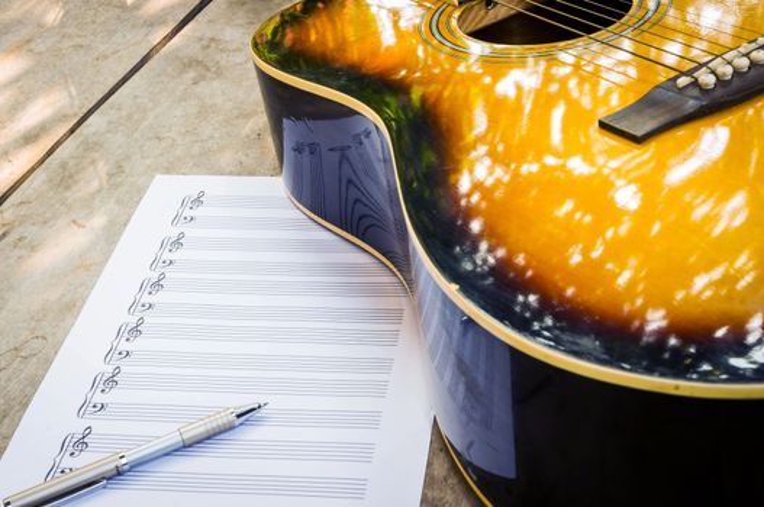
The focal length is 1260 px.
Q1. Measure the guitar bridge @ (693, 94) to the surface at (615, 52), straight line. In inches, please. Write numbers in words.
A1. Three inches.

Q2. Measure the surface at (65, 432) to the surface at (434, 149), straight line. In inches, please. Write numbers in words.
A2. Twelve inches.

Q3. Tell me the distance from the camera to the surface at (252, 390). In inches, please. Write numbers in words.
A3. Thirty-two inches.

